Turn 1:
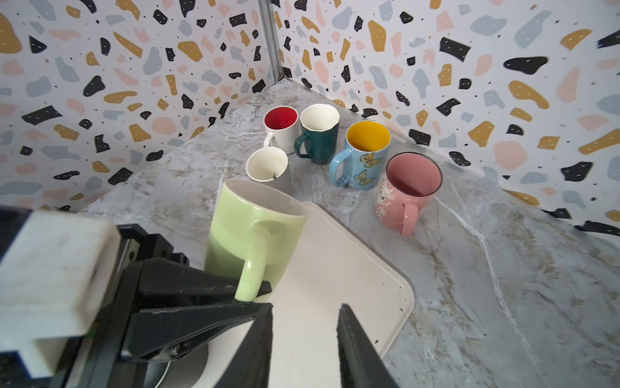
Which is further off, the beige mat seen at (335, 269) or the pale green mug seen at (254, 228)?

The beige mat

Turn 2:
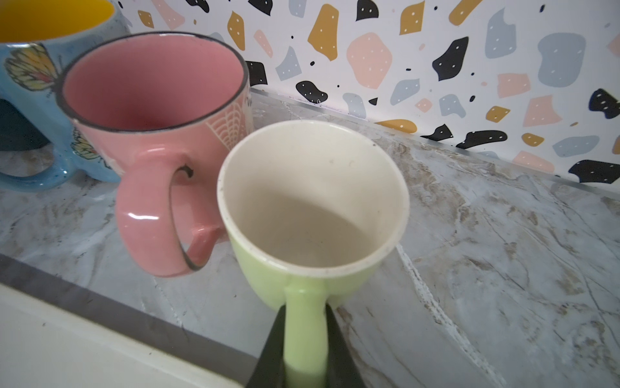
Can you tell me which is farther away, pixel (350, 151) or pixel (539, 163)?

Pixel (539, 163)

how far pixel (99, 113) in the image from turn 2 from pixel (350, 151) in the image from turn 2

13.0 cm

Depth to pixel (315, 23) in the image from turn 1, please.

57.1 cm

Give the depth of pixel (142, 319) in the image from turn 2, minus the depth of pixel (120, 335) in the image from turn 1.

3.8 cm

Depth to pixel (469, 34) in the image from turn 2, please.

23.1 cm

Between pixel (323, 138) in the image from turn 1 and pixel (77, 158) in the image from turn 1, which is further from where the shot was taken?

Pixel (77, 158) in the image from turn 1

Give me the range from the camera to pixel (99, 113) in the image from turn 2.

11.1 cm

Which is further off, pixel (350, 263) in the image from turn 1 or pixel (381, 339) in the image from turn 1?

Pixel (350, 263) in the image from turn 1

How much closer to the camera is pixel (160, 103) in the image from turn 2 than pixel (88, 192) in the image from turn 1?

43.5 cm

